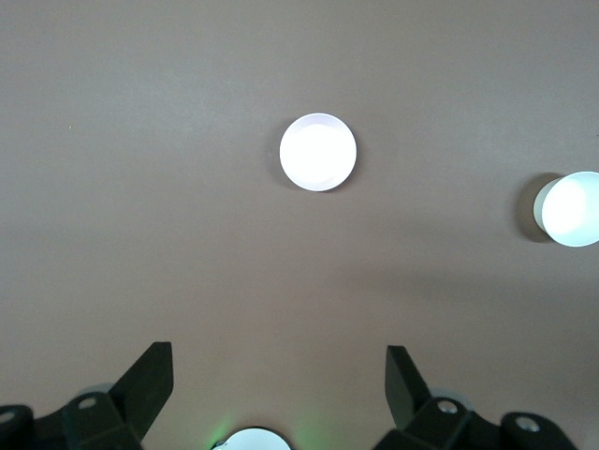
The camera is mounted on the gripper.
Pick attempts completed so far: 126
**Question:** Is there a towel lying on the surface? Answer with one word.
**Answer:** No

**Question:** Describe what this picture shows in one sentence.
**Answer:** A view from above shows a plain greyish surface with a few round, bright white objects on it, and two black gripper fingers reaching in from the bottom corners.

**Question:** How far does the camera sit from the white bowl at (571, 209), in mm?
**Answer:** 596

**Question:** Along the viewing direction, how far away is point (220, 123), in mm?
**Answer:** 610

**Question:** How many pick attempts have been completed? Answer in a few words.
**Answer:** 126 pick attempts

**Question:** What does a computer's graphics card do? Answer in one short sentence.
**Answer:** It produces the images that are shown on the screen.

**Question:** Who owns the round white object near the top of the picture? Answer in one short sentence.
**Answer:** The photo can't show who owns it.

